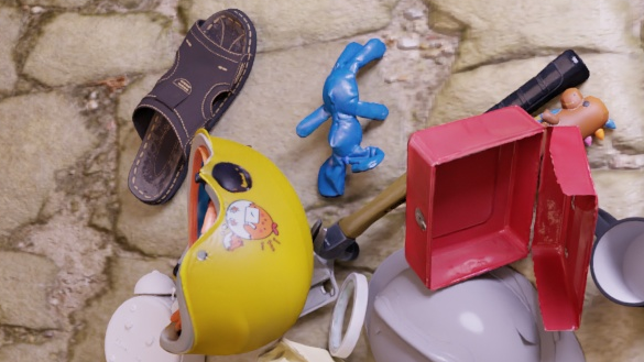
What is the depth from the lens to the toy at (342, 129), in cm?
109.5
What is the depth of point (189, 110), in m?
1.180
